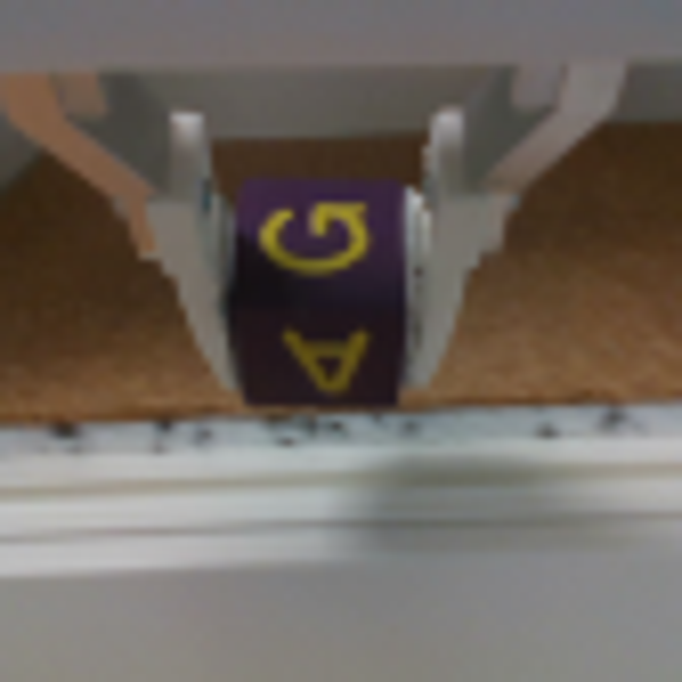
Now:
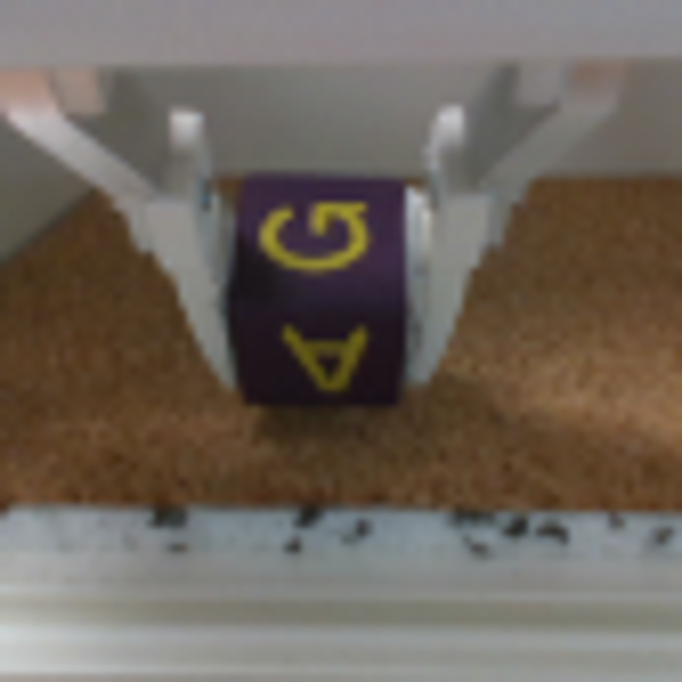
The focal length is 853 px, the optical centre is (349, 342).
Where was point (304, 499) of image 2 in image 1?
[154, 412]
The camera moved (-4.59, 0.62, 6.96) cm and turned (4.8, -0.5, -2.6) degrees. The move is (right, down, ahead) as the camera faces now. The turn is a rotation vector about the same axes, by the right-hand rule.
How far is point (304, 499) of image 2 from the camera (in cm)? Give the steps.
Match in image 1: (154, 412)
Lens distortion: small
Corrected for the turn = (154, 412) rotated by (-4.8, 0.5, 2.6) degrees = (155, 476)
Disparity in x = 155 - 304 = -149 px
Pixels from centre = 155 - 349 = -194 px
Depth = (focal length * move right - pixels from centre * move ahead) / disparity = (853 * (-4.59) - (-194) * 6.96) / (-149) = (-3915.27 - (-1350.24)) / (-149) = -2565.03 / (-149) = 17.2 cm
